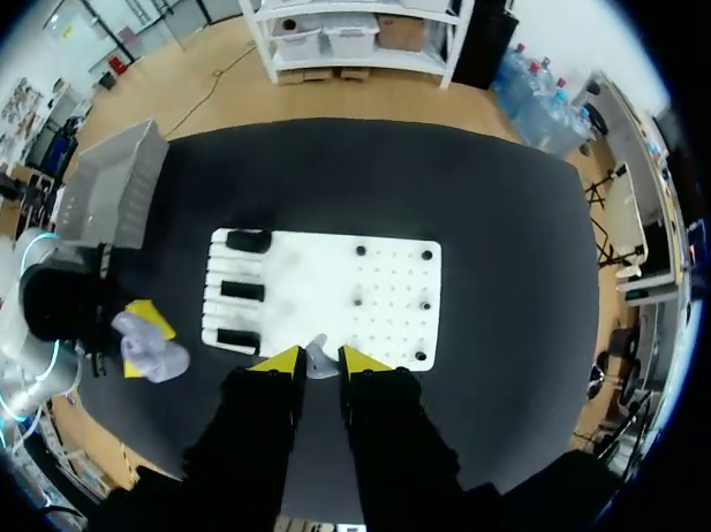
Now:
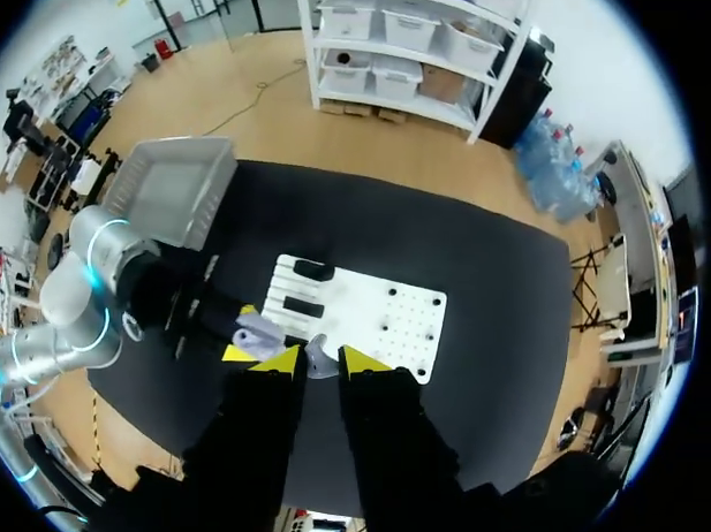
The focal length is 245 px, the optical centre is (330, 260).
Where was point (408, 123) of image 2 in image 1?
[373, 78]
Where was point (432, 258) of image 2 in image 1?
[411, 198]
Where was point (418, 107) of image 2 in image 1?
[381, 60]
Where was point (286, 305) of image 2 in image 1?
[224, 292]
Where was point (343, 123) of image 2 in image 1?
[305, 91]
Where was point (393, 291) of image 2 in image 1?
[362, 250]
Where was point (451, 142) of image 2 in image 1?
[422, 90]
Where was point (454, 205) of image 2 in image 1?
[428, 131]
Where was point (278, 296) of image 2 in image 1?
[216, 282]
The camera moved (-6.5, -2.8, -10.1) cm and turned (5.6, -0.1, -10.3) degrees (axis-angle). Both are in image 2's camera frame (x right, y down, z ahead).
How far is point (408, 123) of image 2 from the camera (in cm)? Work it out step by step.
Same point in image 1: (373, 78)
Lens distortion: too large to triangulate
Depth by eye ≈ 145.6 cm
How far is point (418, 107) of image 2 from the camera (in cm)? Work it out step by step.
Same point in image 1: (381, 60)
Lens distortion: too large to triangulate
Depth by eye ≈ 128.3 cm
